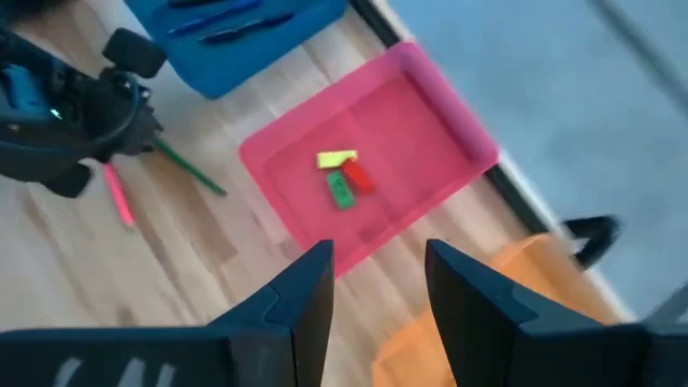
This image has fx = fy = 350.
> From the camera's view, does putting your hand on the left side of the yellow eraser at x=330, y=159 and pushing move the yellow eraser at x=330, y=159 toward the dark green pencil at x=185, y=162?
no
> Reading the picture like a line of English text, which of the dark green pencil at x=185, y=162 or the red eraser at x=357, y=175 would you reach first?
the dark green pencil
